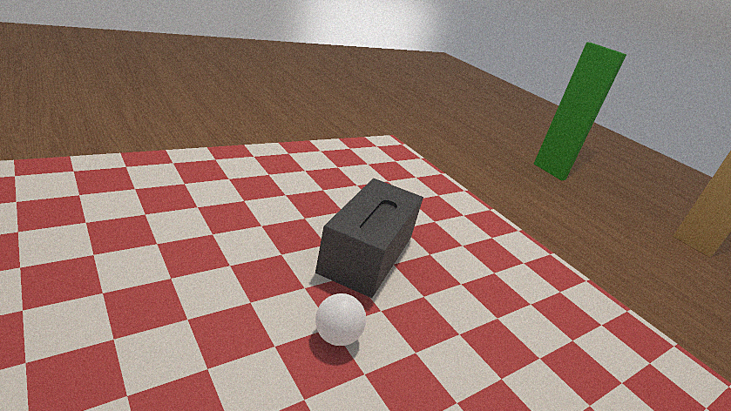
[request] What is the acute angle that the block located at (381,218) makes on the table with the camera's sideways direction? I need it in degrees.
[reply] 67
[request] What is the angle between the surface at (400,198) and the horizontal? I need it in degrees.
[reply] 0
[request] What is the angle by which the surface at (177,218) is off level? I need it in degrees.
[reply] 0
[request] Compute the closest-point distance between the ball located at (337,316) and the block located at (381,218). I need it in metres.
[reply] 0.040
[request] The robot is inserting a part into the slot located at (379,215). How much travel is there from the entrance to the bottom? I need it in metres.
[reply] 0.005
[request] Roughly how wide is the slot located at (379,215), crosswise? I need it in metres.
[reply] 0.017
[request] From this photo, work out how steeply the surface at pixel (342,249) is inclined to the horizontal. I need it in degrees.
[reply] 90
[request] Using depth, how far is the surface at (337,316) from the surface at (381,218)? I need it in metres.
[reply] 0.129
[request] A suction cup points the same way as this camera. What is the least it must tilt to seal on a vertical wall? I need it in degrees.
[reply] 30
